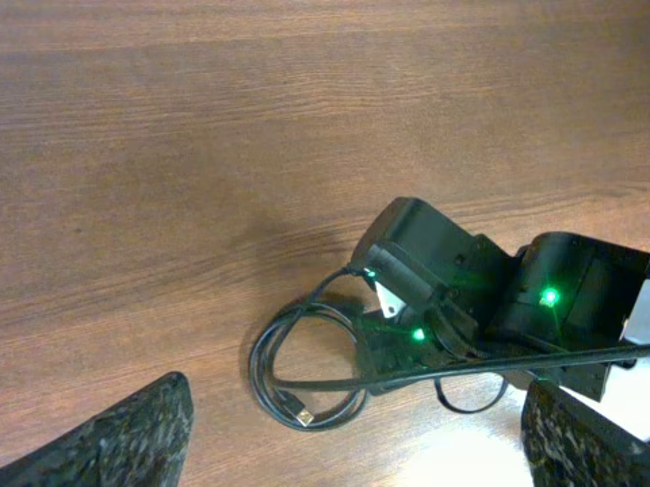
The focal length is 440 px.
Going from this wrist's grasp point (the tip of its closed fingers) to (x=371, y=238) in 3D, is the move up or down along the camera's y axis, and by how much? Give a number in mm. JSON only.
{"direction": "up", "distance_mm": 37}

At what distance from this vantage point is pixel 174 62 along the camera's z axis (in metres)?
0.501

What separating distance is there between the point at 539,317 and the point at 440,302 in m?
0.062

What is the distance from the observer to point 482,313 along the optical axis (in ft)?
0.853

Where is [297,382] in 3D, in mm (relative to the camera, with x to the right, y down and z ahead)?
(-27, 138, 441)

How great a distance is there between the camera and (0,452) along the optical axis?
15.58 inches

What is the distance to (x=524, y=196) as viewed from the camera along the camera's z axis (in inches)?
21.40

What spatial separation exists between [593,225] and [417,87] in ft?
0.976

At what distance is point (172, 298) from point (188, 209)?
0.303 feet

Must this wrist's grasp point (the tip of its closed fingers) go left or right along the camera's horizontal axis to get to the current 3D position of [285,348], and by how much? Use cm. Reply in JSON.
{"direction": "left", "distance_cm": 4.8}

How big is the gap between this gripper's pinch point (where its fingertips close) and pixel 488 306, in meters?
0.191

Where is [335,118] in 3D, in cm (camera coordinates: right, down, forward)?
(1.3, -14.8, 52.0)

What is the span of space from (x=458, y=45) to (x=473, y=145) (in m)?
0.146

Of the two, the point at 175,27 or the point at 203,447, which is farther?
the point at 175,27

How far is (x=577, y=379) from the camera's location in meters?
0.209

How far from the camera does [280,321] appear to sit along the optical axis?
453mm

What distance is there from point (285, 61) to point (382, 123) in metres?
0.136

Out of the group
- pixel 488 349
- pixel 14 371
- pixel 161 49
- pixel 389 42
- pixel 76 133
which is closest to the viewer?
pixel 488 349

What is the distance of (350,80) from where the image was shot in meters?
0.535

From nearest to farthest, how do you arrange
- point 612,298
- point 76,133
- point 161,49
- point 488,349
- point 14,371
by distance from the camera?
point 612,298
point 488,349
point 14,371
point 76,133
point 161,49

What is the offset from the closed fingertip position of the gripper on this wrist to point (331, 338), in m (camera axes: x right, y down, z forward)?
(-0.001, 0.066, 0.369)

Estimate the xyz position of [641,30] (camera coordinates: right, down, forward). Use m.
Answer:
(0.506, -0.342, 0.653)

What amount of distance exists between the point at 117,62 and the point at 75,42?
0.149ft

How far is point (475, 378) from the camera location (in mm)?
481

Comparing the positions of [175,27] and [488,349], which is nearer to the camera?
[488,349]

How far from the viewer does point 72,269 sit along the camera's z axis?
0.437 metres

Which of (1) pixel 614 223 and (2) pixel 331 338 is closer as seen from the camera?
(2) pixel 331 338
